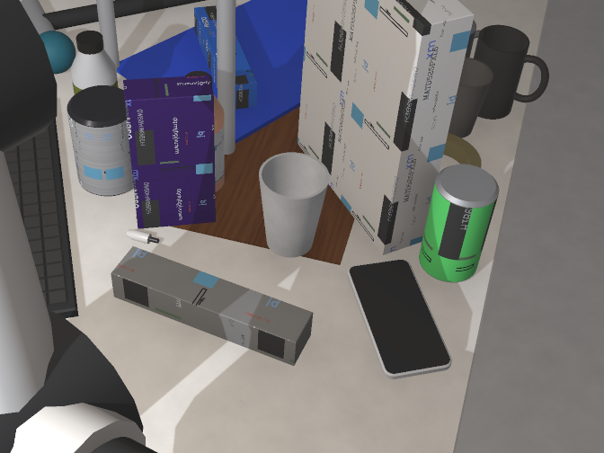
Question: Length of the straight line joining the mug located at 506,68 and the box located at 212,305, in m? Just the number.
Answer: 0.513

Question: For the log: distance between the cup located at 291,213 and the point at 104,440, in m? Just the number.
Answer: 0.471

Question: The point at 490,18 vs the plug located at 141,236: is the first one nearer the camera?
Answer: No

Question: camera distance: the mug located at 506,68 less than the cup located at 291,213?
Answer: No

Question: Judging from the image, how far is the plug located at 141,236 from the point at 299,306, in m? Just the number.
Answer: 0.194

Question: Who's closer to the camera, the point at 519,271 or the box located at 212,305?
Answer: box located at 212,305

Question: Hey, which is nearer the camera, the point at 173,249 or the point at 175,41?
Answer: point at 173,249

